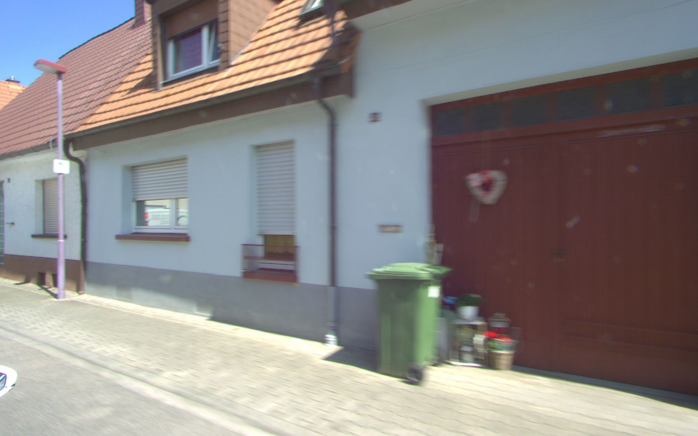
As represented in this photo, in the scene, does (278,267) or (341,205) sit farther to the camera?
(278,267)

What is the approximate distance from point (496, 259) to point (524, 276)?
1.02 ft

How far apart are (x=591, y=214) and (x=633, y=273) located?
61 cm

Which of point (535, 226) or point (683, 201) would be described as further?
point (535, 226)

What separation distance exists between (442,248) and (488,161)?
1074 millimetres

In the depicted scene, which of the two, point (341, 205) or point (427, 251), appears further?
point (341, 205)

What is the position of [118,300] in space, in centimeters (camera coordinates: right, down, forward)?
(-445, 153, 766)

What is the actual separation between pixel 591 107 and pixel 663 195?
100 cm

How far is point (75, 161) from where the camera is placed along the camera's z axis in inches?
349

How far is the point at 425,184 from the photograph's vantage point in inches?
175

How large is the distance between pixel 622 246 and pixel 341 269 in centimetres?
299

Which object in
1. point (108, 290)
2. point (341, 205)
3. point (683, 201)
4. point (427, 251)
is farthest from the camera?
point (108, 290)

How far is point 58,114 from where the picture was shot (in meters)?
10.4

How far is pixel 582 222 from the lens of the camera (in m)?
3.73

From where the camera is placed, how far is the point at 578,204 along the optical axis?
372cm

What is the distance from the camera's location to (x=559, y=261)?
3808 mm

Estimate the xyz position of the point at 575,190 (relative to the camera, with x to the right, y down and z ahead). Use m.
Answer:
(2.22, -0.26, 3.75)

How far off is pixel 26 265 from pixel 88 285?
3254 mm

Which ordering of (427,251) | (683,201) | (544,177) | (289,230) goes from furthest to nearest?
(289,230), (427,251), (544,177), (683,201)

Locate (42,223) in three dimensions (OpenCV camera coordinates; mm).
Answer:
(-7680, 129, 10016)

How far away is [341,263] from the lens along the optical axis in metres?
4.90

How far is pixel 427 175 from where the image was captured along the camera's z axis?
4.52m

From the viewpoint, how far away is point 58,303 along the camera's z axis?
7449 mm
